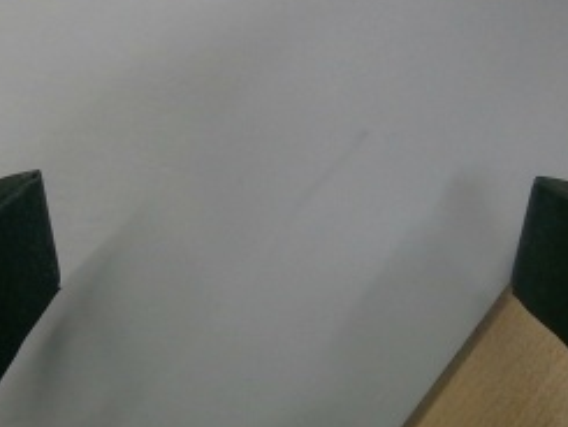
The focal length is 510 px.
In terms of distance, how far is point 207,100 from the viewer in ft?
0.419

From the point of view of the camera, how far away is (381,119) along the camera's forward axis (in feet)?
0.420

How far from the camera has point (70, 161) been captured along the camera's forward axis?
11.9 centimetres

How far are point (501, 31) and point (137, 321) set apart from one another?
0.121m

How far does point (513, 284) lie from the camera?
113mm

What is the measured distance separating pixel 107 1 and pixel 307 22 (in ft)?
0.187

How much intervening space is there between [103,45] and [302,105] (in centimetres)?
5.7

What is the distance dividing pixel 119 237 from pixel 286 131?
1.88 inches

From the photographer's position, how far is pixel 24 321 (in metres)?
0.079

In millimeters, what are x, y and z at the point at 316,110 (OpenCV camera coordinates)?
(8, -26, 128)

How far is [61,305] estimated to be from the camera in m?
0.106

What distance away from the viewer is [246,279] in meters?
0.111

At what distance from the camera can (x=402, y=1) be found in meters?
0.143

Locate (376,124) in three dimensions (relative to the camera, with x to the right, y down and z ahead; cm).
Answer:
(2.3, -2.2, 12.7)

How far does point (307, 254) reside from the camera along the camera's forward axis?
11.4 centimetres

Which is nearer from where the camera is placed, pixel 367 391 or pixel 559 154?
pixel 367 391

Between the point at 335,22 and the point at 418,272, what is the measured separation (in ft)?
0.238

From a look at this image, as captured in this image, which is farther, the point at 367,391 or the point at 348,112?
the point at 348,112

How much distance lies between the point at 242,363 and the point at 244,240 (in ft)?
0.088

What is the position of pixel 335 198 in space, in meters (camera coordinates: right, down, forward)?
(0.012, -0.004, 0.119)
